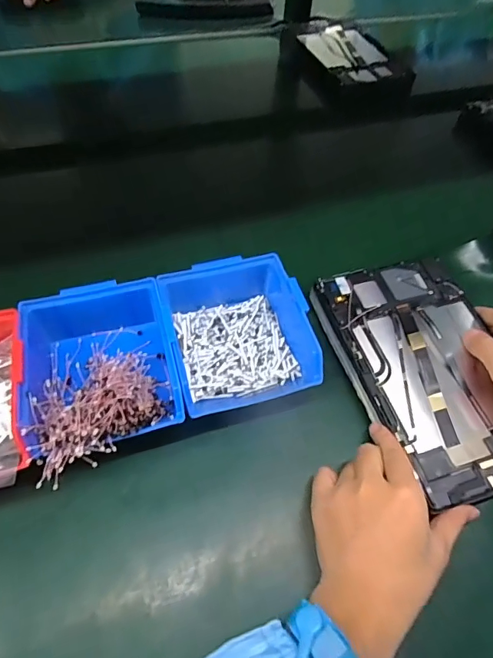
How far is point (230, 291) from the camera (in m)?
0.387
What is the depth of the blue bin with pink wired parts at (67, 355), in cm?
38.3
